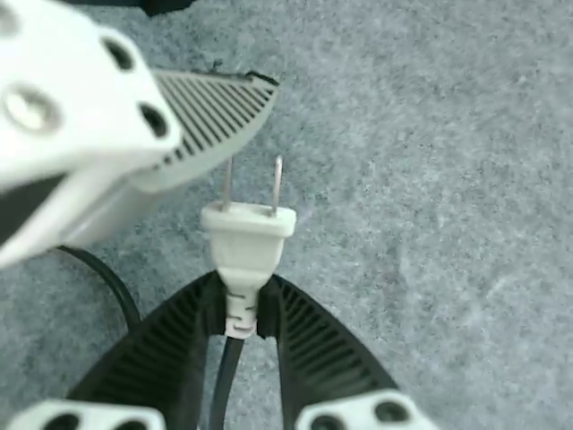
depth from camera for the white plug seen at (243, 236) Somewhere near 12 cm.
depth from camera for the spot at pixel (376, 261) Somewhere near 20 cm.
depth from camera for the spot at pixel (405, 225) Somewhere near 21 cm.
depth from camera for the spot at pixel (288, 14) Somewhere near 23 cm.
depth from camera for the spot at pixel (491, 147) Somewhere near 22 cm.
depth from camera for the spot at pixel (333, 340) Somewhere near 10 cm.
